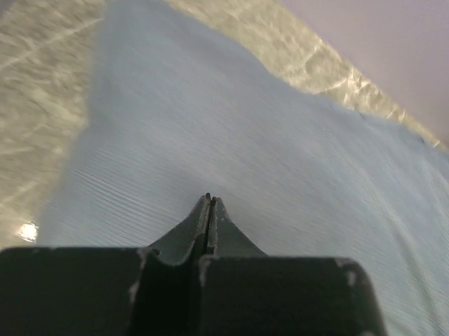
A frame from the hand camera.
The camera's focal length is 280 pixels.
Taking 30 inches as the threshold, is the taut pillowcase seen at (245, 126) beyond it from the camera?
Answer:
nope
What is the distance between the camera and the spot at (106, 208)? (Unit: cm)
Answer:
About 32.2 centimeters from the camera.
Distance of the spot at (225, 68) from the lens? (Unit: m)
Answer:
The spot at (225, 68) sits about 0.377 meters away.
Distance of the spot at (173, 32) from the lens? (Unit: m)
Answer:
0.359 meters, roughly.
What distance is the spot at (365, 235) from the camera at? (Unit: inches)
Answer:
16.4 inches or so.
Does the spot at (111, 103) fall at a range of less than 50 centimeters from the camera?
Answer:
yep
